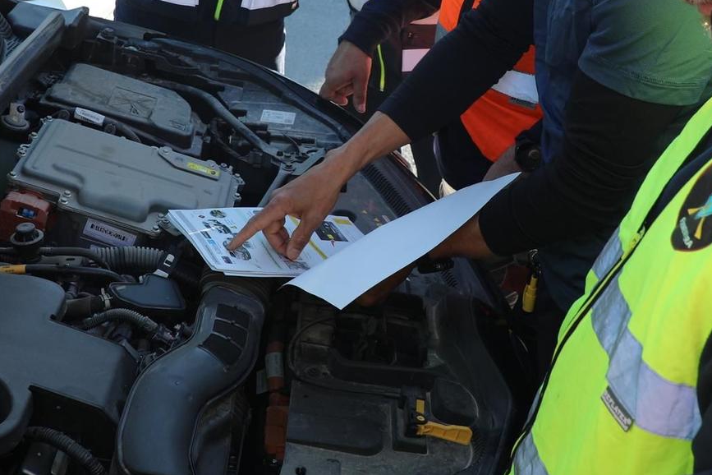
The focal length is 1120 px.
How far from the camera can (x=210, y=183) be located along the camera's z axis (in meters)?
2.74

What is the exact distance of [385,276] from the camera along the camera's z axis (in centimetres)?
218

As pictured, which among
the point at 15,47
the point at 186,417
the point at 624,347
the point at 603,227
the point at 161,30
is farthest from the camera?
the point at 161,30

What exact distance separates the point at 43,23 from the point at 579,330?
2.03 m

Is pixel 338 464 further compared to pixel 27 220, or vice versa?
pixel 27 220

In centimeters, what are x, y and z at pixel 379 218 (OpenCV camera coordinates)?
(6, -5, 273)

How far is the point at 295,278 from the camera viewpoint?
7.64ft

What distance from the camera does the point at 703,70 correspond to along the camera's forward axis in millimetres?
2099

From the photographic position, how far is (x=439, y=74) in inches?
111

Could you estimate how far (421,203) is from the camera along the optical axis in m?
2.77

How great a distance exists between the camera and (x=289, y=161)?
9.59 feet

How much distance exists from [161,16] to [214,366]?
2.20m

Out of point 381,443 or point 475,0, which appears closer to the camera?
point 381,443

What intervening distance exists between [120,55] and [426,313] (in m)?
1.42

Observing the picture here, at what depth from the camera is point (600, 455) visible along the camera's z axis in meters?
1.46

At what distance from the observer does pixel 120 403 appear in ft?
6.52

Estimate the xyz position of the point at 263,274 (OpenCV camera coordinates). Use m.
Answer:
(-0.19, 0.07, 2.33)

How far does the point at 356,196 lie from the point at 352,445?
87cm

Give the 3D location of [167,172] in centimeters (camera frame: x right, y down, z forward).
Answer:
(-46, -16, 271)

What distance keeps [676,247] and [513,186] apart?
0.99 meters

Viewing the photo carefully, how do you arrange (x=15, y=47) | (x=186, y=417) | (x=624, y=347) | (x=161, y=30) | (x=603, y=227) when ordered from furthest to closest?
(x=161, y=30), (x=15, y=47), (x=603, y=227), (x=186, y=417), (x=624, y=347)

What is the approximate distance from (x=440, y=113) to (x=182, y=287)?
2.71ft
